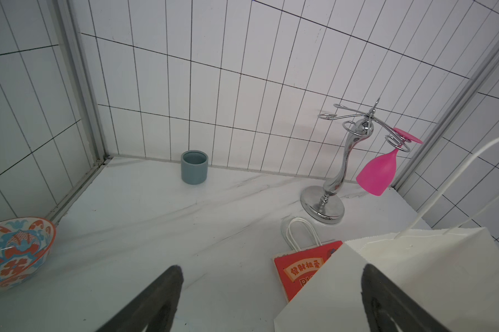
1. Compute the x-y correction (gripper frame, no approach) needed to point the gripper at the red bag located at x=303, y=273. Give it in cm. Answer in a sentence.
Shift it 8.4 centimeters to the right and 29.3 centimeters down.
2. Give the along-axis distance from the fingertip plane to the red bag located at x=303, y=273. Give it in cm. Tell me briefly.
Close to 20.5 centimeters.
